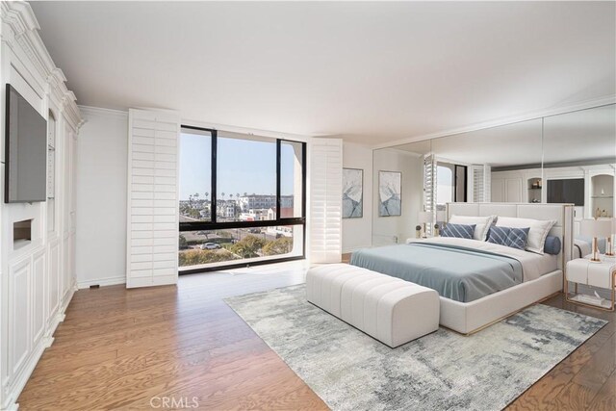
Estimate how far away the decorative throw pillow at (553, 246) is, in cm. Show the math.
Opposite edges: (552, 235), (552, 255)
True size ≈ 25.6 cm
Size in the image = 255 - 235 = 20 px
Focal length ≈ 290 px
Depth = focal length × true size / size in the image = 290 × 25.6 / 20 = 371.2 cm
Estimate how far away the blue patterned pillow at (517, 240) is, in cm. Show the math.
Opposite edges: (520, 227), (521, 249)
True size ≈ 28.9 cm
Size in the image = √((521 - 520)² + (249 - 227)²) = 22 px
Depth = focal length × true size / size in the image = 290 × 28.9 / 22 = 381.0 cm
